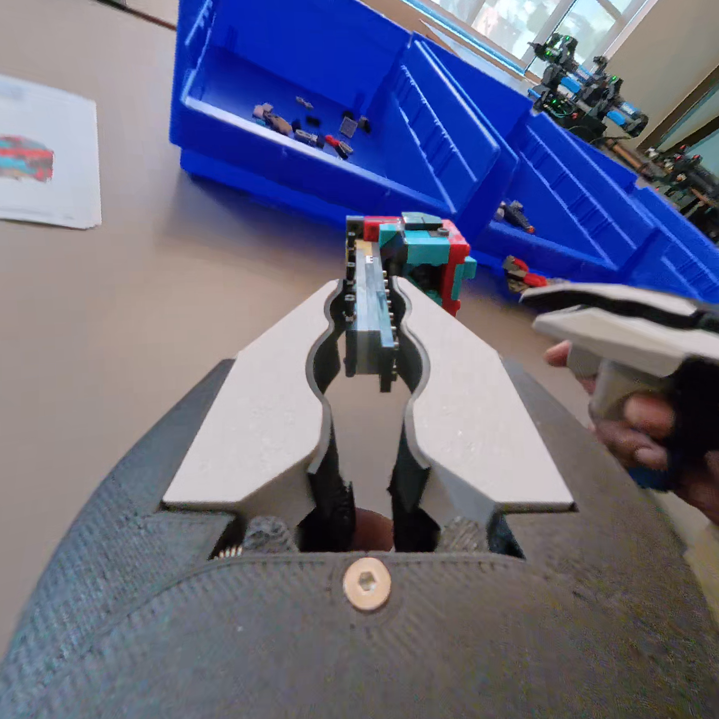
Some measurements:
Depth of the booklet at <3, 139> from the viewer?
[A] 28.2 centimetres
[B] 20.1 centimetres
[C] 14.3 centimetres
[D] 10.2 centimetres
[B] 20.1 centimetres
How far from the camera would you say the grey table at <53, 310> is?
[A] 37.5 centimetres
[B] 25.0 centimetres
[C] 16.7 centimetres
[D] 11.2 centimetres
[C] 16.7 centimetres
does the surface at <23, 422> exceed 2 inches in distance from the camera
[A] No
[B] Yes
[B] Yes
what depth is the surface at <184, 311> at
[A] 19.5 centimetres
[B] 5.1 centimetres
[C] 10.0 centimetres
[A] 19.5 centimetres
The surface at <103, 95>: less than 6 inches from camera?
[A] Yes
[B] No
[B] No
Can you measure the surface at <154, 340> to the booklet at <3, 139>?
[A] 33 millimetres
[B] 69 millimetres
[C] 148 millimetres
[C] 148 millimetres
